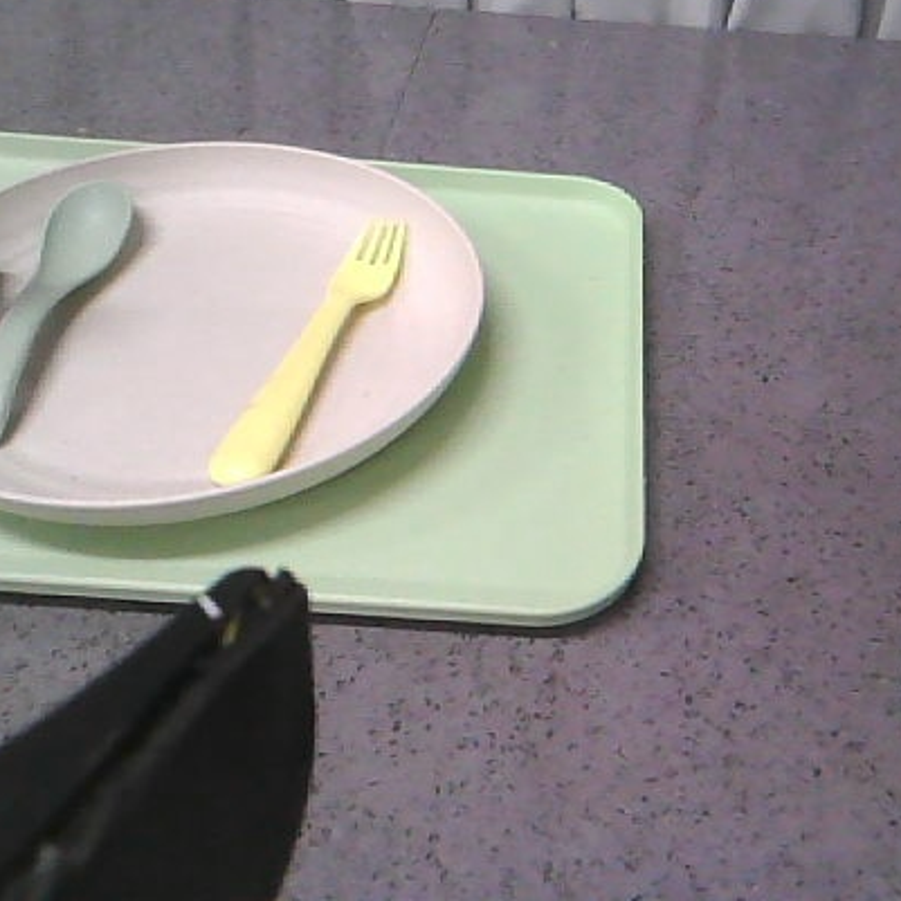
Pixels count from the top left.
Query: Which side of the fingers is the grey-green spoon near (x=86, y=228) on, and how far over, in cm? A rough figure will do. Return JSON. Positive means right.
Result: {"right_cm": -22}
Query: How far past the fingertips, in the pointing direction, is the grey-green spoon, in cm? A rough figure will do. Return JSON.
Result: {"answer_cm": 37}
